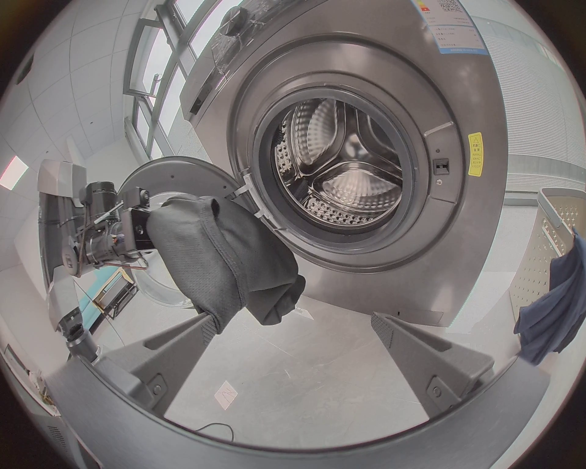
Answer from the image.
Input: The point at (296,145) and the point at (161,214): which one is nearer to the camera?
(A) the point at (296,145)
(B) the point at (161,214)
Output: B
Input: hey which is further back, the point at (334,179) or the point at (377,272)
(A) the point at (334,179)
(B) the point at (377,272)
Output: A
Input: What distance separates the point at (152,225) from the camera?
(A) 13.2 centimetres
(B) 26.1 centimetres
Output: A
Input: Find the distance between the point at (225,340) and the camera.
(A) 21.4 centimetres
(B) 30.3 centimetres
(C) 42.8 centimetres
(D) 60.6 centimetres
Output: D
